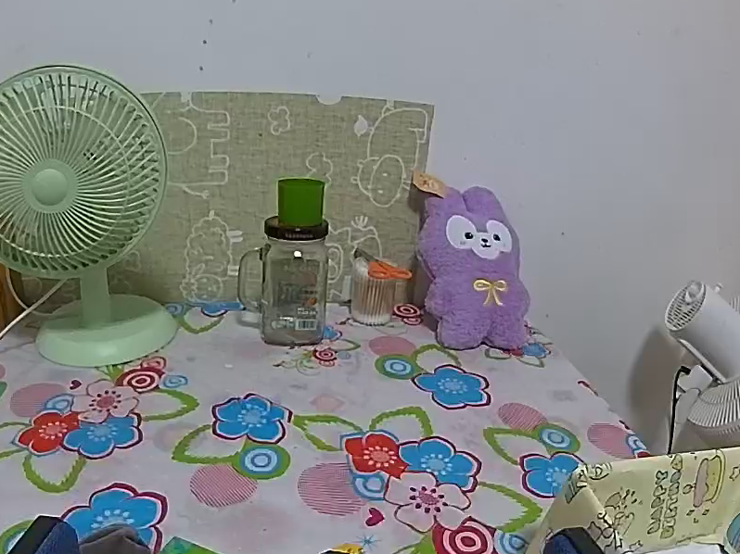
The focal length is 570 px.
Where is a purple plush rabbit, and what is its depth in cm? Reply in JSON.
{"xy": [474, 270], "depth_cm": 66.5}
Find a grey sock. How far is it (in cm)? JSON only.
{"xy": [117, 553], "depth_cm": 31.8}
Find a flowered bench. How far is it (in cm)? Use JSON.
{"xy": [302, 456], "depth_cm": 47.9}
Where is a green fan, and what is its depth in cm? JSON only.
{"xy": [66, 215], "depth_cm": 48.5}
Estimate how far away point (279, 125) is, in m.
0.683
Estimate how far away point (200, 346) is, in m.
0.656
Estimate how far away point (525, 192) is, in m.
0.751
